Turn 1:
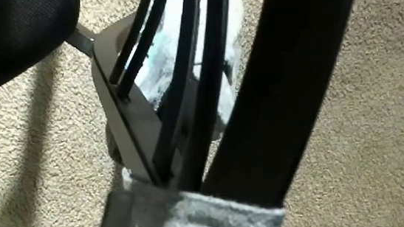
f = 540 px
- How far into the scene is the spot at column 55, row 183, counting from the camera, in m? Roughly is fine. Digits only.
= 1.08
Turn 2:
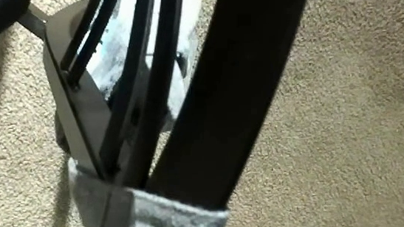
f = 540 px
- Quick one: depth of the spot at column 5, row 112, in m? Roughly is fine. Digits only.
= 1.02
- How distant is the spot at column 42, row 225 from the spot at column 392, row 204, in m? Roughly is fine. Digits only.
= 0.77
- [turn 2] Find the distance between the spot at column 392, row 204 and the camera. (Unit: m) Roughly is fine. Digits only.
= 1.22
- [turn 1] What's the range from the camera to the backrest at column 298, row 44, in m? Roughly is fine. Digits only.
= 0.16
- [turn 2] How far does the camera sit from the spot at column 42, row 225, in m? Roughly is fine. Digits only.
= 1.10
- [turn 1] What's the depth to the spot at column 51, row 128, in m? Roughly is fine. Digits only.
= 1.05
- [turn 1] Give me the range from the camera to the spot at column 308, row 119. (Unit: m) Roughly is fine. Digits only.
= 0.16
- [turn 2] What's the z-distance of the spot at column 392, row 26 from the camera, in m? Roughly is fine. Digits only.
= 1.09
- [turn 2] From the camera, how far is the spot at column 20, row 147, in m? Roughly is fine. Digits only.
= 1.04
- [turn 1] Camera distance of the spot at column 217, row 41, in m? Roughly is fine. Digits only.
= 0.23
